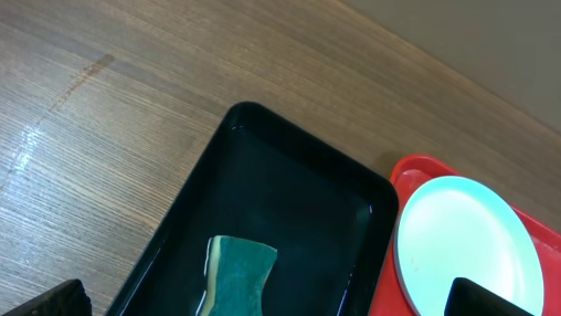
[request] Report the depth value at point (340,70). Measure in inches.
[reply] Approx. 17.5 inches.
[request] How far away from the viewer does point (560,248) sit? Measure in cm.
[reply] Approx. 44.1 centimeters.
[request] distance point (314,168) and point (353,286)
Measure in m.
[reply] Approx. 0.121 meters.
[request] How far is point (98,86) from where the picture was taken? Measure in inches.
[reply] Approx. 13.2 inches.
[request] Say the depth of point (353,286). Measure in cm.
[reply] Approx. 33.3 centimeters.
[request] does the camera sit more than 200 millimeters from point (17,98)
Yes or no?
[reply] Yes.
